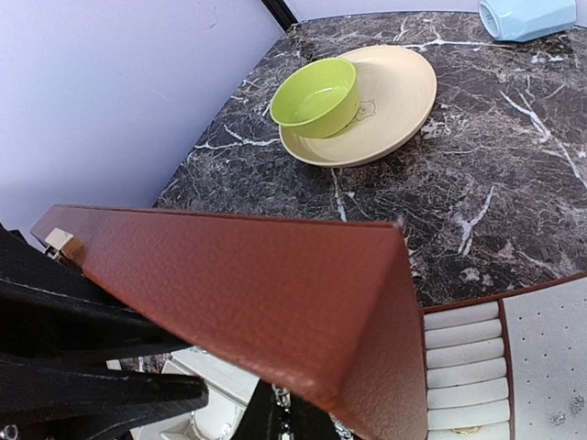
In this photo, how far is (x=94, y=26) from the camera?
1.277 ft

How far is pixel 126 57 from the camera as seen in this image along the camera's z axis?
449mm

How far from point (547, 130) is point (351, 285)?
0.312 metres

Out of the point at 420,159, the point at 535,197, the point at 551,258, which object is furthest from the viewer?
the point at 420,159

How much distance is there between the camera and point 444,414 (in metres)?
0.162

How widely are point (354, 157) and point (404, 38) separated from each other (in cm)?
23.2

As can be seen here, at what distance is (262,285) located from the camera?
52mm

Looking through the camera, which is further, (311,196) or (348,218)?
(311,196)

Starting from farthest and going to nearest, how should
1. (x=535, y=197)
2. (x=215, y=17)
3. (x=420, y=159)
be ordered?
(x=215, y=17) → (x=420, y=159) → (x=535, y=197)

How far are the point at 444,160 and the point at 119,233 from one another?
0.921ft

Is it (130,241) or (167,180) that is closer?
(130,241)

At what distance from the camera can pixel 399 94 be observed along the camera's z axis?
0.331m

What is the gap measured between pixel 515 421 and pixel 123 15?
27.69 inches

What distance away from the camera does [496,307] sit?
176 millimetres

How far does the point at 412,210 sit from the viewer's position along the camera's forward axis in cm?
26.9

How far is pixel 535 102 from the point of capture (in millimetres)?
236

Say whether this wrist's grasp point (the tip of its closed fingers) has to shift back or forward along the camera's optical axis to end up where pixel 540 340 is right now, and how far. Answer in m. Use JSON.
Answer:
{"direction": "forward", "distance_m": 0.054}

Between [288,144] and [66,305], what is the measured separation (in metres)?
0.320

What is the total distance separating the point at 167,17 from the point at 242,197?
1.269 feet

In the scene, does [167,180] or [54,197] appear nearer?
[54,197]

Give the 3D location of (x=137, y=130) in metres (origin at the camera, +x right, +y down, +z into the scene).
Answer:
(-0.268, -0.164, 0.512)

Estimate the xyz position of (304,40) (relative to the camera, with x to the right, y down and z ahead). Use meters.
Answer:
(0.037, -0.337, 0.523)

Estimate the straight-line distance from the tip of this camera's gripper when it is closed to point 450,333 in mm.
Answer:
149

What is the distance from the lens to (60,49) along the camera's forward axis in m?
0.368

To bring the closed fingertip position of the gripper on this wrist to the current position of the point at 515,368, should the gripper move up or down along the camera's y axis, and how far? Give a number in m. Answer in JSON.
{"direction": "down", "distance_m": 0.043}

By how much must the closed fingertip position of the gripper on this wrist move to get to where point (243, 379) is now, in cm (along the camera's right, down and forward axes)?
(-3.6, 8.5, 15.1)

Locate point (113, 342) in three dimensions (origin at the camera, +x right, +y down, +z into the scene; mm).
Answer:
(-53, 37, 82)
